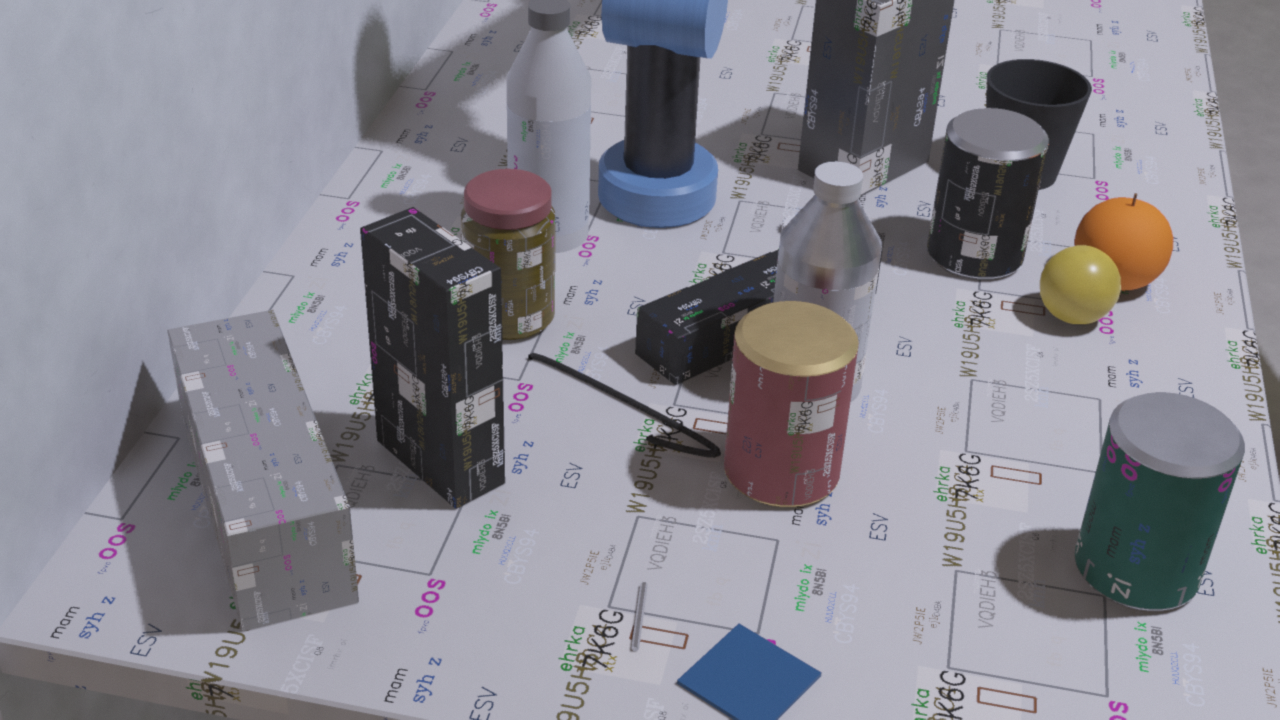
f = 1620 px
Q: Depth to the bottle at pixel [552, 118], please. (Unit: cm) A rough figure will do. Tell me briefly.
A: Around 116 cm.
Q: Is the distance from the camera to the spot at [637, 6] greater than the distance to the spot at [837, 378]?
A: Yes.
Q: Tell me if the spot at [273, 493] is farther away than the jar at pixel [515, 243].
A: No.
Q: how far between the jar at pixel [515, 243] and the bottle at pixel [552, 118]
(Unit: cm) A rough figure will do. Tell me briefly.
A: I'd say 12 cm.
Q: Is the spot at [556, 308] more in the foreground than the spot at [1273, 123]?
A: Yes.
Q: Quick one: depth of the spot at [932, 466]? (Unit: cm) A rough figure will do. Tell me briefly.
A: 104 cm.
